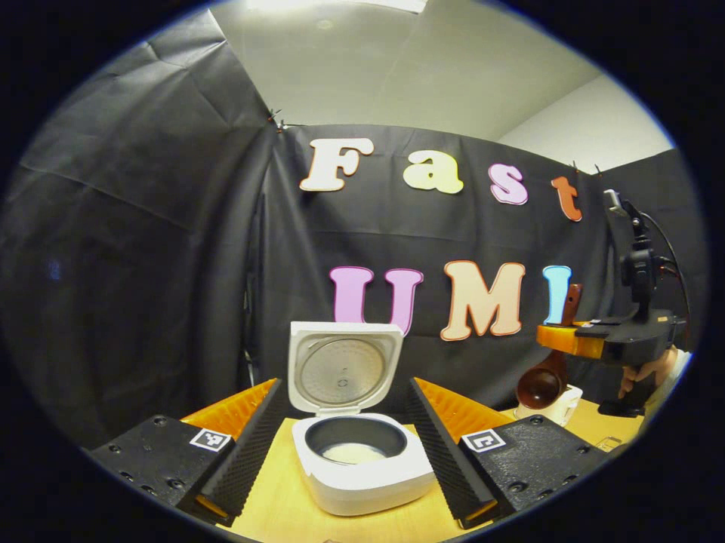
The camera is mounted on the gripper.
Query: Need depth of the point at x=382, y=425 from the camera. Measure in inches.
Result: 16.2 inches
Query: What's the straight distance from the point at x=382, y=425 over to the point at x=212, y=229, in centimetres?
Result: 70.6 centimetres
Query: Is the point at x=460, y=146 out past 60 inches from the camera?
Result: no
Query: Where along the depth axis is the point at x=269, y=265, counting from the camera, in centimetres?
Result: 78.2 centimetres
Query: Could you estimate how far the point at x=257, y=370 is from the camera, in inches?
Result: 29.3 inches
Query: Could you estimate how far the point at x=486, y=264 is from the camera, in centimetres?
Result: 81.1 centimetres
